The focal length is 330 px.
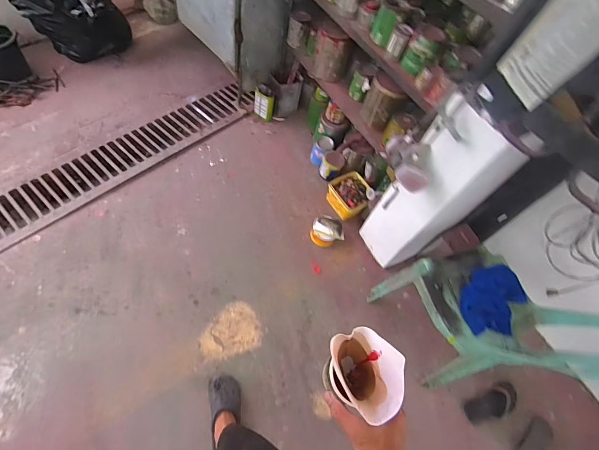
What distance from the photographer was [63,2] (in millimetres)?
1877

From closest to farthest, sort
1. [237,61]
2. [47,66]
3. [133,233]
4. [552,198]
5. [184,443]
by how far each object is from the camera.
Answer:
[184,443], [552,198], [133,233], [237,61], [47,66]

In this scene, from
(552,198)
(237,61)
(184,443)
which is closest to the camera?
(184,443)

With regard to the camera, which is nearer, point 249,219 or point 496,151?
point 496,151

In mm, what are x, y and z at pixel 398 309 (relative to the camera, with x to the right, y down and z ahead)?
(460, 391, 1520)

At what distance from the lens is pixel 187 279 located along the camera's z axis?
1423 mm

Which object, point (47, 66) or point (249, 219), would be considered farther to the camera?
point (47, 66)

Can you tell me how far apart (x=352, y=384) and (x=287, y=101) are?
1740 mm

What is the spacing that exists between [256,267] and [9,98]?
174.3 cm

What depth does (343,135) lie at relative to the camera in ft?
6.01

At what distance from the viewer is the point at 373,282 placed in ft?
5.17

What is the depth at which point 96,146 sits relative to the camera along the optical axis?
5.650 feet

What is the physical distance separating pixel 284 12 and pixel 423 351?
182.1 centimetres

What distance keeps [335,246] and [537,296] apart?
918 mm

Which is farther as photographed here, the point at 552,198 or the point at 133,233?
the point at 133,233

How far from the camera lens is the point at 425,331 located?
4.893 feet

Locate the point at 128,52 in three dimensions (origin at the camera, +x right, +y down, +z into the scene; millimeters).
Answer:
(-1183, -1195, 2267)

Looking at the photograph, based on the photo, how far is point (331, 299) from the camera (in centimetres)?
149.1

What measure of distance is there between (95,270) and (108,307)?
0.17m

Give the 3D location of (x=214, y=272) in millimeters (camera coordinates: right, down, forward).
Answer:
(-375, 210, 1450)

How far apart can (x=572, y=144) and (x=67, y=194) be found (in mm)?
1893

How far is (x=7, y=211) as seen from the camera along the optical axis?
4.832 ft

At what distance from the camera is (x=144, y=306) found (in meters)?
1.35
